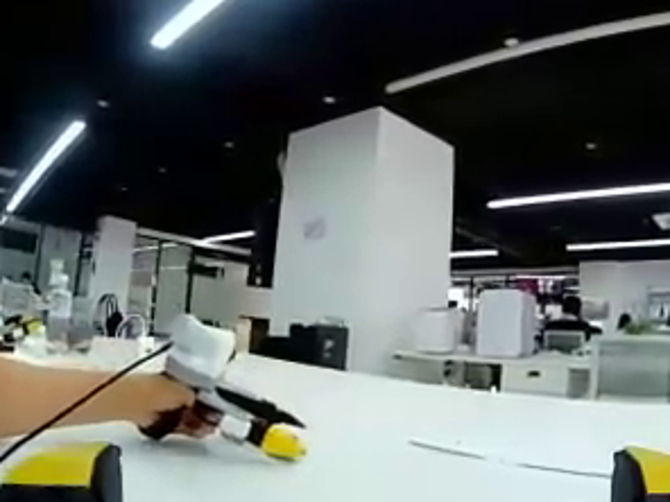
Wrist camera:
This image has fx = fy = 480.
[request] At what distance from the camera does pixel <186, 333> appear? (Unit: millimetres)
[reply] 519
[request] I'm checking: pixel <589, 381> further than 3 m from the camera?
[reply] No.
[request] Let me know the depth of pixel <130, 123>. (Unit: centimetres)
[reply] 425.1
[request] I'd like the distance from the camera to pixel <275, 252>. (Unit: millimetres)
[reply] 4326
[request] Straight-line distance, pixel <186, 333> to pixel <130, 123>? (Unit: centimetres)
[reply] 436.7
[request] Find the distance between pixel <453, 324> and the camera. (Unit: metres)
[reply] 3.071
